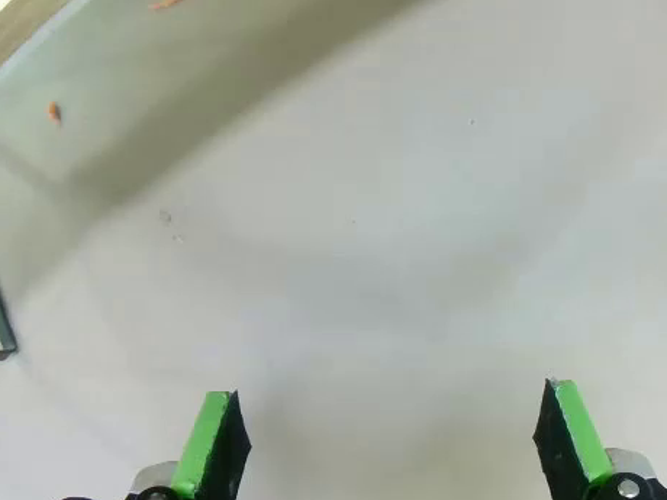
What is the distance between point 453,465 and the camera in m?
0.22

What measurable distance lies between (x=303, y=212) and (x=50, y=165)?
0.551 ft

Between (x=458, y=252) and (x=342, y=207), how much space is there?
0.06 metres

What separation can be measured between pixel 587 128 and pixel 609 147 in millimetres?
14

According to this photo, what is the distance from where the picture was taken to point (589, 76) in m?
0.23

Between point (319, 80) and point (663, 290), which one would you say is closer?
point (663, 290)

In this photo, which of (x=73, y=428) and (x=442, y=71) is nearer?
(x=442, y=71)

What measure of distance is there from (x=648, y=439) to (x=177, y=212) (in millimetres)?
259

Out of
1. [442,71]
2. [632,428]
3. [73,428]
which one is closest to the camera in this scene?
[632,428]

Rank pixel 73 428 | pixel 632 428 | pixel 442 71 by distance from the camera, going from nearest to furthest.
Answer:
pixel 632 428 < pixel 442 71 < pixel 73 428

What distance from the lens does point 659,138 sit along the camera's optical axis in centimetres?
21.7

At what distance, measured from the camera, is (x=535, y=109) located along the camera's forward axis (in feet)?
0.76

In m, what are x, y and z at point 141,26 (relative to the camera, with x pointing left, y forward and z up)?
(0.118, 0.285, 0.134)

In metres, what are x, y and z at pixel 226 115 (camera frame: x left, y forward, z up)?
(0.056, 0.264, 0.070)

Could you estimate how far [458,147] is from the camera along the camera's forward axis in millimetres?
237

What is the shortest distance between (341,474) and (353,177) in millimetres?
141

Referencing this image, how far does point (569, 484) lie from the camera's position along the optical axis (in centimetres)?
10.3

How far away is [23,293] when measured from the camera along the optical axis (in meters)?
0.28

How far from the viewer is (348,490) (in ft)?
0.76

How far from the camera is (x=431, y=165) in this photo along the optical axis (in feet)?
0.79

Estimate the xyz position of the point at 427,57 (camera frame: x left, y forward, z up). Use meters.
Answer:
(-0.045, 0.245, 0.095)

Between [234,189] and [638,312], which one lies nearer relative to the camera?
[638,312]

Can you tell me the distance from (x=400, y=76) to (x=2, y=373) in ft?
0.97
